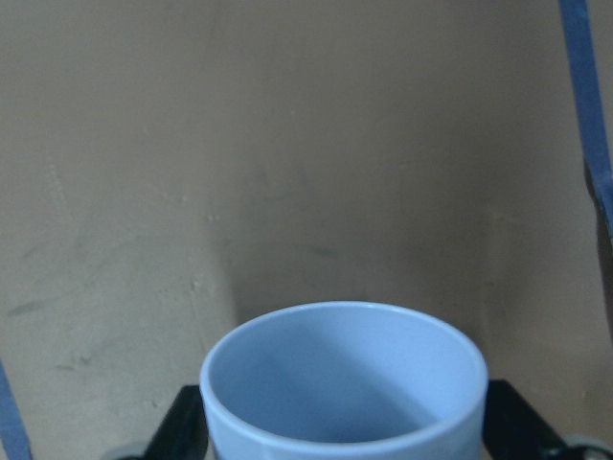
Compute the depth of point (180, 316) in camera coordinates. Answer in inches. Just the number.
6.5
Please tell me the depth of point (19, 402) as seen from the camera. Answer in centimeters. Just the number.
16.7
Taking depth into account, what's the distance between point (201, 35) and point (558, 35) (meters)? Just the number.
0.127
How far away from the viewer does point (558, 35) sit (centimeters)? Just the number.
16.0
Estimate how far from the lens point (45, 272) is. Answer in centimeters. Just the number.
16.1
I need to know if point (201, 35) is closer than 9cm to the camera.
no
